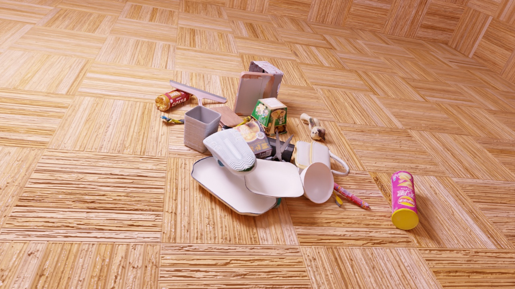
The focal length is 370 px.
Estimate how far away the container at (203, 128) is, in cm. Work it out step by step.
Opposite edges: (202, 105), (202, 152)
Physical span across the line of sight ≈ 14.9 cm
Apparent span = 152 − 105 = 47 px
Distance = focal length × physical span ÷ apparent span = 370 × 14.9 ÷ 47 = 117.3 cm
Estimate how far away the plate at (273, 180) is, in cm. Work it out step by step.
Opposite edges: (244, 176), (302, 182)
Physical span across the line of sight ≈ 16.2 cm
Apparent span = √((302 − 244)² + (182 − 176)²) = 58 px
Distance = focal length × physical span ÷ apparent span = 370 × 16.2 ÷ 58 = 103.3 cm
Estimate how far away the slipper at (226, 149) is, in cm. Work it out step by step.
Opposite edges: (217, 132), (247, 174)
Physical span across the line of sight ≈ 14.7 cm
Apparent span = √((247 − 217)² + (174 − 132)²) = 52 px
Distance = focal length × physical span ÷ apparent span = 370 × 14.7 ÷ 52 = 104.6 cm
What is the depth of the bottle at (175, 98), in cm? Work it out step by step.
Opposite edges: (157, 108), (188, 93)
Physical span across the line of sight ≈ 13.0 cm
Apparent span = √((188 − 157)² + (108 − 93)²) = 34 px
Distance = focal length × physical span ÷ apparent span = 370 × 13.0 ÷ 34 = 141.5 cm
